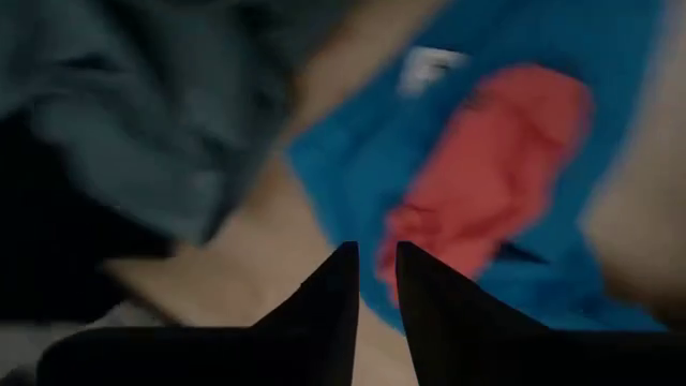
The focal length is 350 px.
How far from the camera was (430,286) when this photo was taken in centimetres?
7.4

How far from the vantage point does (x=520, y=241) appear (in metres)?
0.202

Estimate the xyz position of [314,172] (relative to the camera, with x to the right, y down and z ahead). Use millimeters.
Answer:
(-21, -15, 232)

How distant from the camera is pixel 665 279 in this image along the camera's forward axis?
20.4cm

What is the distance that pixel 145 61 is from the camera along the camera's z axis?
0.616 ft

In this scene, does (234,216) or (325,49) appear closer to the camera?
(325,49)

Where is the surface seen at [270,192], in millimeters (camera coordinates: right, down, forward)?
(-59, -2, 275)

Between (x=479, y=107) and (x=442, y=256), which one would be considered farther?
(x=442, y=256)

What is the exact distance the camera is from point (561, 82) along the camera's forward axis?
0.516ft

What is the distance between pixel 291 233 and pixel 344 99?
0.116 meters

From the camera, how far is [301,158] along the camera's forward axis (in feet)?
0.763

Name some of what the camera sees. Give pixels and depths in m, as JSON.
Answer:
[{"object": "bright blue garment", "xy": [600, 64], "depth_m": 0.161}]

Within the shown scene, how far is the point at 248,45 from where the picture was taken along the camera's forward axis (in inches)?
7.66

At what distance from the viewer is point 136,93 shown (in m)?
0.223

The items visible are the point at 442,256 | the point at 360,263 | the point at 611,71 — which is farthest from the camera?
the point at 360,263

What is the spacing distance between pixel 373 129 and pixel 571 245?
0.433 feet

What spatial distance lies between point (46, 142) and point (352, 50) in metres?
0.212
